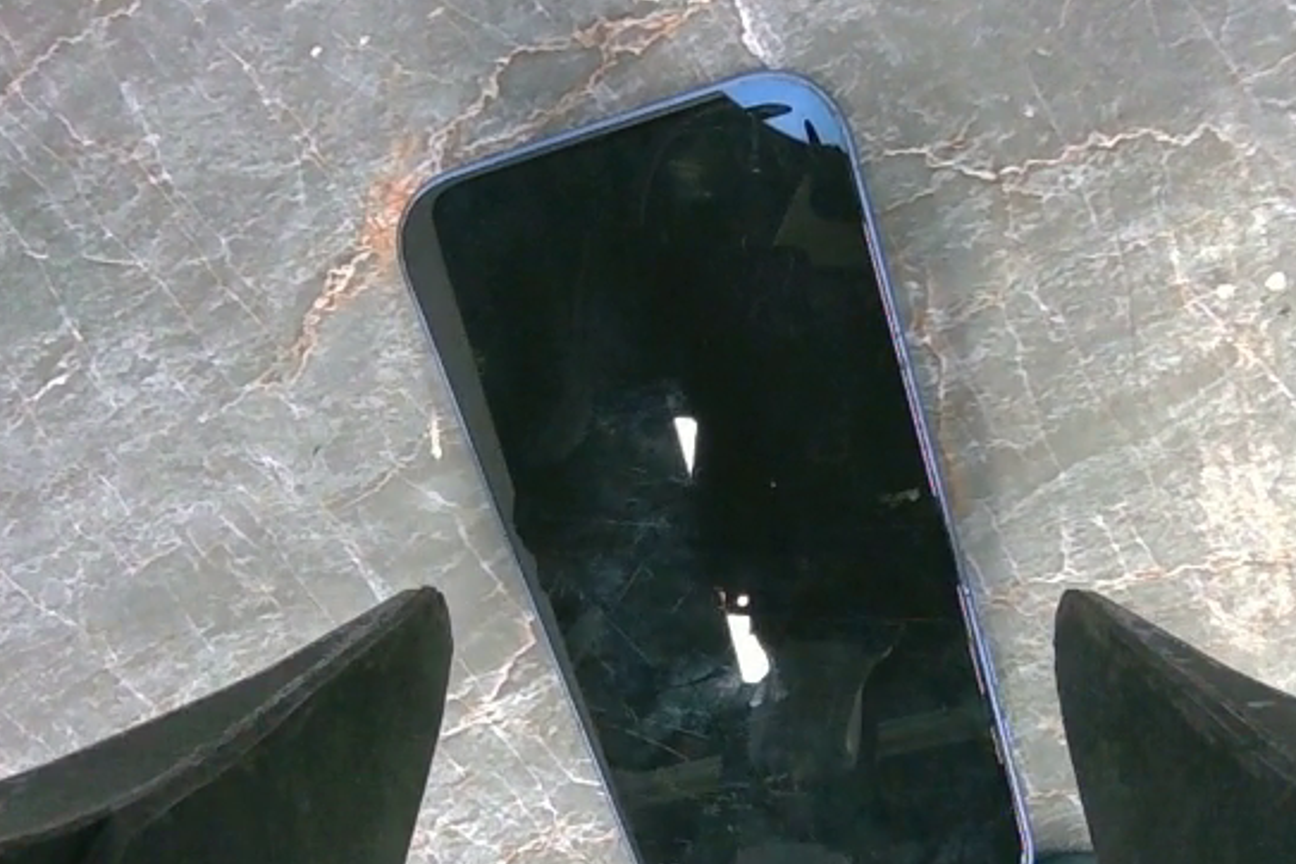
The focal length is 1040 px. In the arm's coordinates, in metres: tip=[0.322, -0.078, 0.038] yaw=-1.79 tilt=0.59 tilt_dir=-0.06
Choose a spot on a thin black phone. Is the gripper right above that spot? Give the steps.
Thin black phone: at (643, 261)
Going straight down, the gripper lands at: (770, 560)
Gap right in the image ≈ -0.019 m
Gap up in the image ≈ 0.048 m
Image right, in the arm's axes = (cos(yaw), sin(yaw)) = (cos(-1.79), sin(-1.79)) = (-0.217, -0.976)
Image up, in the arm's axes = (-sin(yaw), cos(yaw)) = (0.976, -0.217)
Move = gap right × image right + gap up × image up = -0.019 × (-0.217, -0.976) + 0.048 × (0.976, -0.217) = (0.051, 0.008) m
Goal = tip + move = (0.322, -0.078) + (0.051, 0.008) = (0.373, -0.070) m
Distance to move = √(0.051² + 0.008²) = 0.052 m
Lined up (within 0.02 m)? 0.052 ≥ 0.02, so no
